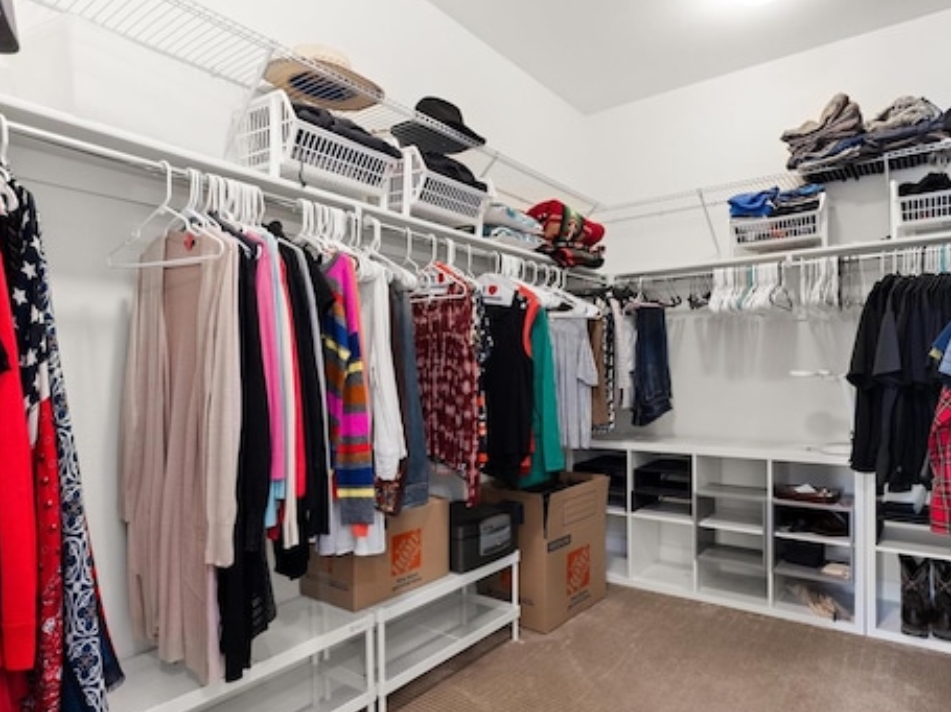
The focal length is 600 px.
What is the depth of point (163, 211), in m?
1.550
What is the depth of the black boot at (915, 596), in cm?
257.2
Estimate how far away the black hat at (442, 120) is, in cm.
240.0
